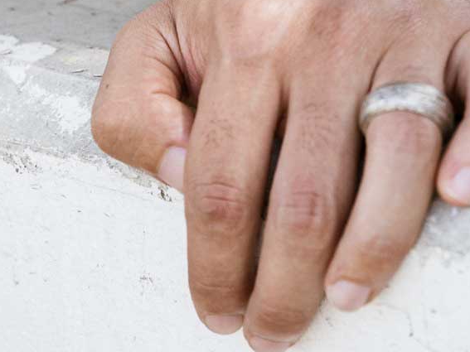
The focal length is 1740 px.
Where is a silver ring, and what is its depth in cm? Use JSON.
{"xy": [409, 102], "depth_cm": 41.8}
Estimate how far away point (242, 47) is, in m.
0.442
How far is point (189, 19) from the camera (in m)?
0.464
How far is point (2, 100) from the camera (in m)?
0.491
